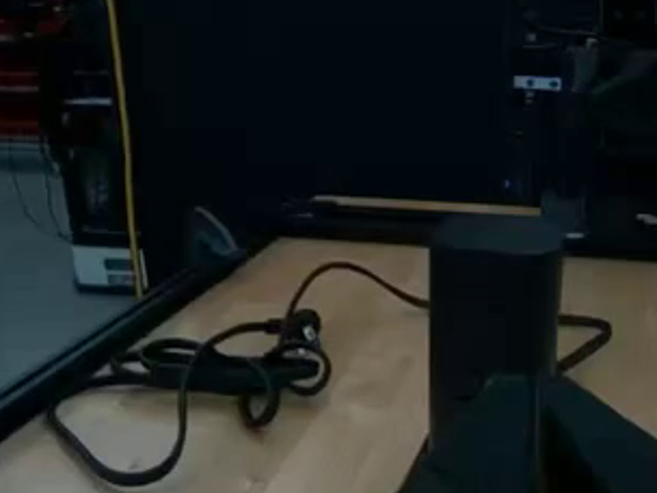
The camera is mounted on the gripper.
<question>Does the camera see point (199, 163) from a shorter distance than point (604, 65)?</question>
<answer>no</answer>
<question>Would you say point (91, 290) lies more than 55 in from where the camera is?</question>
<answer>yes</answer>
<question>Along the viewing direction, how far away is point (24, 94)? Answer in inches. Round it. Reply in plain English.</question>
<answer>The z-distance from the camera to point (24, 94) is 172 in.</answer>
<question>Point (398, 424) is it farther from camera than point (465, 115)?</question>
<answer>no</answer>
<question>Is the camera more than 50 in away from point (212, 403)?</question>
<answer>no</answer>
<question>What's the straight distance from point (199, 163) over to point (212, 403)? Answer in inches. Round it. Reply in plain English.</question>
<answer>Taking depth into account, point (199, 163) and point (212, 403) are 39 in apart.</answer>
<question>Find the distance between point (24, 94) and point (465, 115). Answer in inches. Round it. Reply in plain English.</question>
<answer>The 3D distance between point (24, 94) and point (465, 115) comes to 151 in.</answer>
